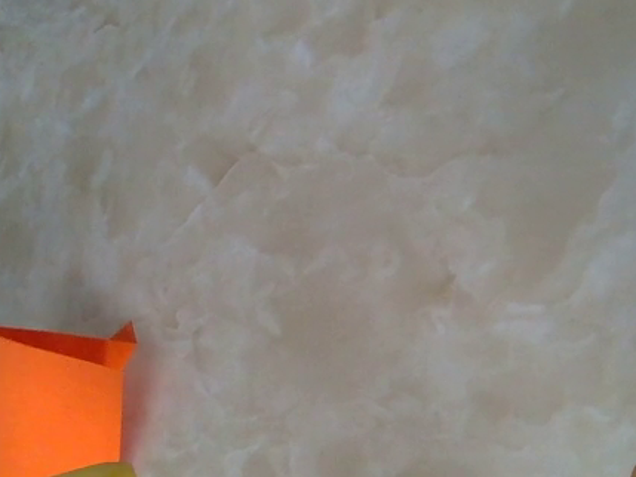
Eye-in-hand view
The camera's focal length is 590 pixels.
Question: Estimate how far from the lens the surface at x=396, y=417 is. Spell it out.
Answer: nine inches

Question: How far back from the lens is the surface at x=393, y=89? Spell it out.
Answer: ten inches

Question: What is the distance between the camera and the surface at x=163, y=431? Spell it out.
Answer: twelve inches

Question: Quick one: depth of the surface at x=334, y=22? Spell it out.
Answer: eleven inches

